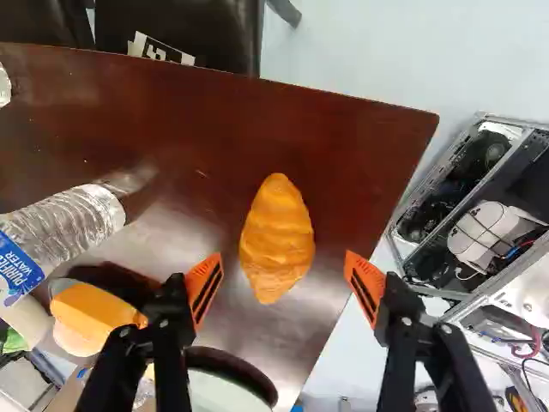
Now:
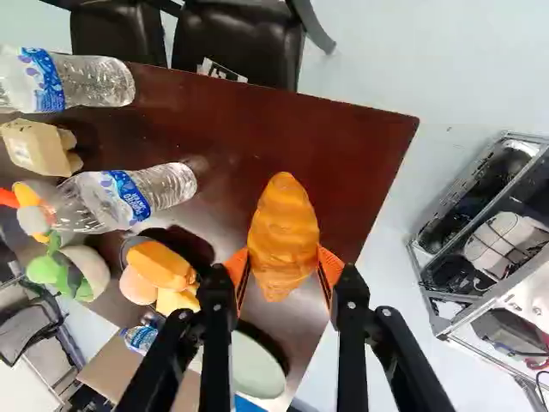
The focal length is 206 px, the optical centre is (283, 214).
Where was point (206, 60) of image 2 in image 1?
[138, 35]
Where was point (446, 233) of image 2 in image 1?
[425, 222]
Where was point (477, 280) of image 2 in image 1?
[459, 269]
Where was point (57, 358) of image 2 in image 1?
[31, 378]
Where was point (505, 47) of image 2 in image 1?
[482, 21]
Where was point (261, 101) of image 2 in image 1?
[195, 89]
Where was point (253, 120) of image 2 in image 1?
[188, 119]
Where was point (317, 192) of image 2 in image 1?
hidden
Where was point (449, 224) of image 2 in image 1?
[427, 212]
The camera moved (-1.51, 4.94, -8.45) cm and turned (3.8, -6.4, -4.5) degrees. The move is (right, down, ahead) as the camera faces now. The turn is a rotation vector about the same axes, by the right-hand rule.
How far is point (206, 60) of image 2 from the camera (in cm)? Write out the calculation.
Match in image 1: (138, 35)
Lens distortion: too large to triangulate
Depth ≈ 55.8 cm
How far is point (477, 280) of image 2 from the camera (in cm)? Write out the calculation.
Match in image 1: (459, 269)
Lens distortion: small
With the camera's turn undone = (459, 269) rotated by (-3.8, 6.4, 4.5) degrees = (502, 308)
Shift in y = 308 − 280 = 28 px
Pixels from centre = 308 − 214 = 94 px
Depth = (focal length × move down − pixels from centre × move ahead) / shift = (206 × 4.94 − 94 × (-8.45)) / 28 = (1017.64 − (-794.3)) / 28 = 1811.94 / 28 = 64.7 cm
